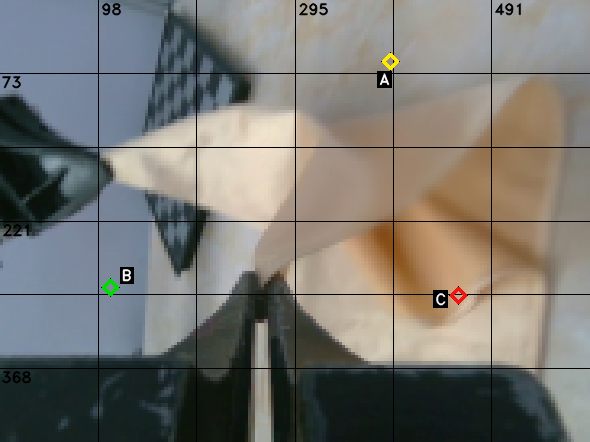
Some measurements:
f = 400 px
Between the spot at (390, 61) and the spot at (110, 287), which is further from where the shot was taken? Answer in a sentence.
Of the two, the spot at (110, 287) and the spot at (390, 61), the farther is the spot at (110, 287).
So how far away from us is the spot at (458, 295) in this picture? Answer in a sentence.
Looking through the camera, the spot at (458, 295) is about 24.9 cm away.
